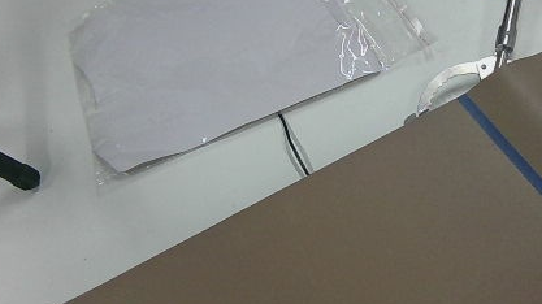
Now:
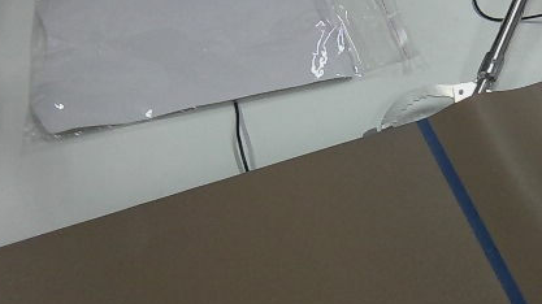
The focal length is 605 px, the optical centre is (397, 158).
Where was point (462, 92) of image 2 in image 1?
[484, 67]
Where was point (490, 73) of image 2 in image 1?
[507, 44]
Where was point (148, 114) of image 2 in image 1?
[204, 139]
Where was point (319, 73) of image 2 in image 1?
[349, 73]
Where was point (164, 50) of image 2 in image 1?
[203, 78]
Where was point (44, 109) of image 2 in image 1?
[108, 152]
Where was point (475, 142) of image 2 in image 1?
[514, 105]
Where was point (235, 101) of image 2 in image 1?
[280, 113]
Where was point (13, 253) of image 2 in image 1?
[131, 276]
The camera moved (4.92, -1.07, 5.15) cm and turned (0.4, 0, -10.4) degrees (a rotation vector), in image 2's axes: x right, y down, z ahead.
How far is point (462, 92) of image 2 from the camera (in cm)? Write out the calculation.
Match in image 1: (484, 67)
Lens distortion: small
With the camera's turn undone = (484, 67) rotated by (-0.4, 0, 10.4) degrees = (499, 88)
Shift in x = 499 - 462 = 37 px
Pixels from centre = 499 - 397 = 102 px
Depth = (focal length · move right - pixels from centre · move ahead) / shift = (605 · 4.92 - 102 · 5.15) / 37 = (2976.6 - 525.3) / 37 = 2451.3 / 37 = 66.3 cm
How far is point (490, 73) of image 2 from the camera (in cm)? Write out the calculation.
Match in image 1: (507, 44)
Lens distortion: small
With the camera's turn undone = (507, 44) rotated by (-0.4, 0, 10.4) degrees = (525, 70)
Shift in x = 525 - 490 = 35 px
Pixels from centre = 525 - 397 = 128 px
Depth = (focal length · move right - pixels from centre · move ahead) / shift = (605 · 4.92 - 128 · 5.15) / 35 = (2976.6 - 659.2) / 35 = 2317.4 / 35 = 66.2 cm
